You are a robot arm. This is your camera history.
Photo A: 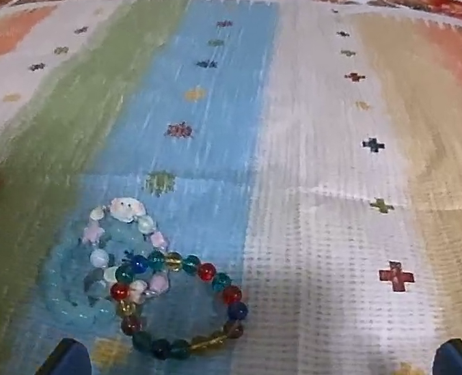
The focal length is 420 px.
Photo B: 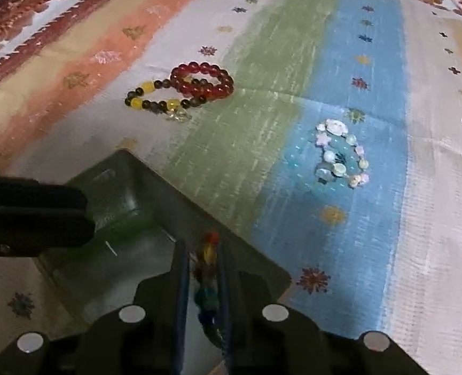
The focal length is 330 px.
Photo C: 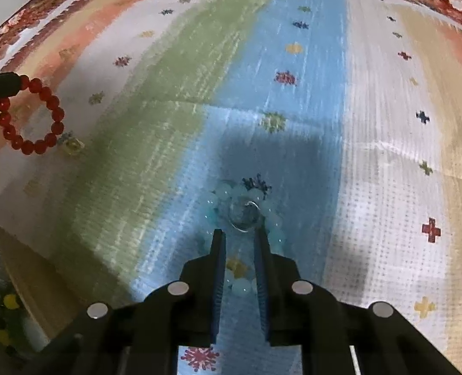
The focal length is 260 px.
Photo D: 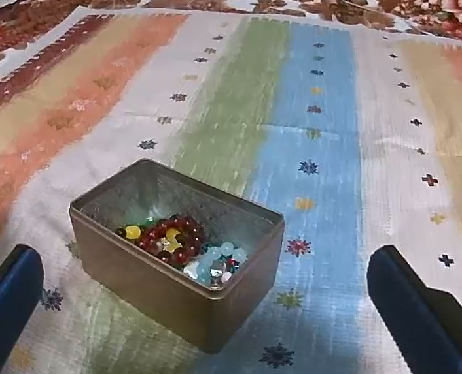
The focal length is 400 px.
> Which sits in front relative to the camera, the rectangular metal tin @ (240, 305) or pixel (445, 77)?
rectangular metal tin @ (240, 305)
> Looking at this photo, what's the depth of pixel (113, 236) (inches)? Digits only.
10.7
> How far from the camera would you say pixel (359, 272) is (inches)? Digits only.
13.0
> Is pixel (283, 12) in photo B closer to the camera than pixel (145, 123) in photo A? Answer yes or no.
no
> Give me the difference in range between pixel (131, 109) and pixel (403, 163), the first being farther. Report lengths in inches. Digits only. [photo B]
1.9
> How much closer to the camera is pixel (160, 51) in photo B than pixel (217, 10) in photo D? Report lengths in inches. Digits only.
18.2
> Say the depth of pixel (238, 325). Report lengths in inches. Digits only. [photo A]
7.6
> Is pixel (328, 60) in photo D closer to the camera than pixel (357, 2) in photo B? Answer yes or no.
no
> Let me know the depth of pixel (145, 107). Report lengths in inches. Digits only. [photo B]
12.9
